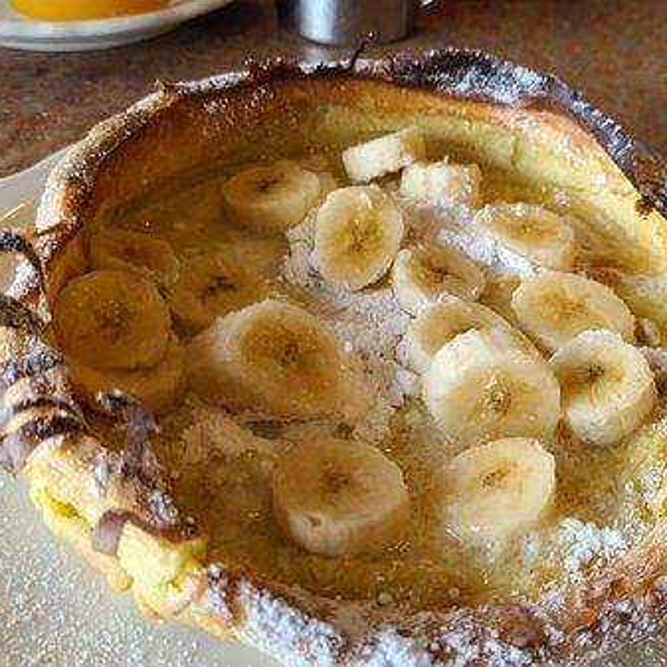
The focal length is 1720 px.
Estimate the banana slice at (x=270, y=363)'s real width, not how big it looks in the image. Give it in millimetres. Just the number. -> 25
